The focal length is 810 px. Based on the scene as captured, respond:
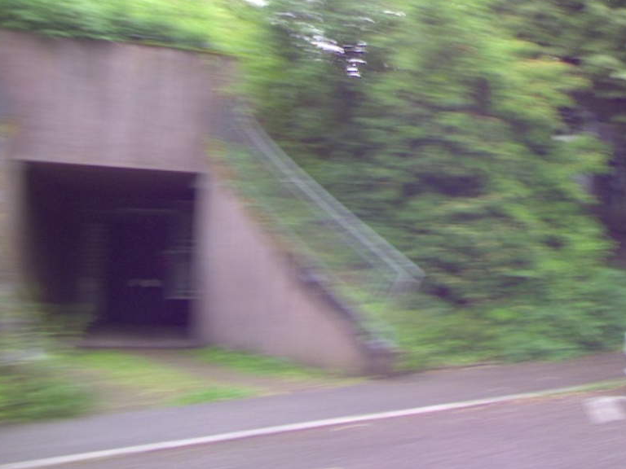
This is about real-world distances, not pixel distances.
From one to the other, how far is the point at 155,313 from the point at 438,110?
13722 millimetres

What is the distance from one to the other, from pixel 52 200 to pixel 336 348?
12.1m

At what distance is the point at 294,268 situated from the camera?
10892 mm

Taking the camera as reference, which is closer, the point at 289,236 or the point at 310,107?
the point at 289,236

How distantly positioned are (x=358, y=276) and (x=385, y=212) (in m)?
1.05

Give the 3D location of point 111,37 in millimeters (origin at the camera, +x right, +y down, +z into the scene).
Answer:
(-3873, -3709, 16477)

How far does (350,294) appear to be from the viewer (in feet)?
34.6

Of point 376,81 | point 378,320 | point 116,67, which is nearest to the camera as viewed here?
point 378,320

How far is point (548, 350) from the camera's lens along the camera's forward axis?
32.4 feet

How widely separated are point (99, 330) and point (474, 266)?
1182 centimetres

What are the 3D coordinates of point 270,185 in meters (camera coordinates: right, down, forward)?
(-0.66, -0.77, 13.46)

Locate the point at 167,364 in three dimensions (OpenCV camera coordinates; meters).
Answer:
(-2.03, 1.78, 12.03)

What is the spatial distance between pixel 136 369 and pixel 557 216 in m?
6.06

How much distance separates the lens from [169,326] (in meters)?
21.1

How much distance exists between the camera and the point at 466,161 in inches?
397

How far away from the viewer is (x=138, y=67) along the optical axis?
1659 centimetres

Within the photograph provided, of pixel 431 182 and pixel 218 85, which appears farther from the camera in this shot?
pixel 218 85

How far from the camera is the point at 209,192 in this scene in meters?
16.1

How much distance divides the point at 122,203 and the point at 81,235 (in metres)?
1.31

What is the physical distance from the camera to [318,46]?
12139mm

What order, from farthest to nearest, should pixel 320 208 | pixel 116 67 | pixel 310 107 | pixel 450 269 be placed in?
1. pixel 116 67
2. pixel 310 107
3. pixel 320 208
4. pixel 450 269

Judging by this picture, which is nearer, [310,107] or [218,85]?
[310,107]

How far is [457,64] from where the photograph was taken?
10.2 meters
